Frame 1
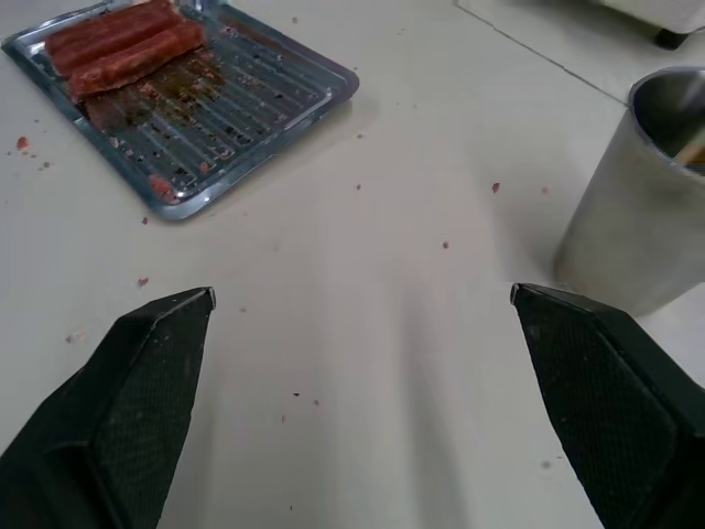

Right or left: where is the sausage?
left
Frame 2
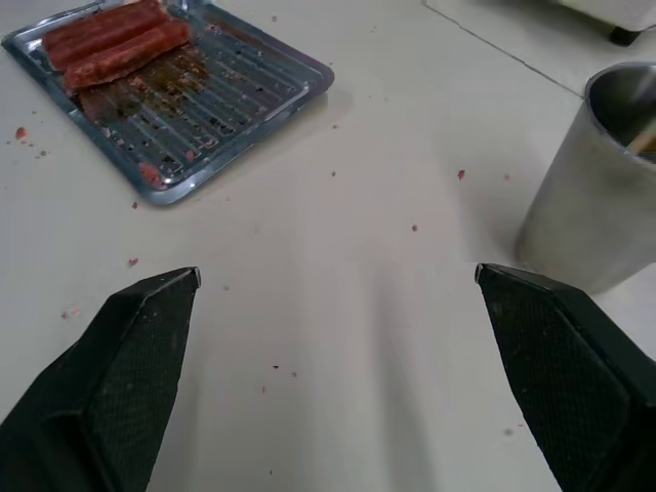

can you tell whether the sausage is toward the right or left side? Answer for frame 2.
left
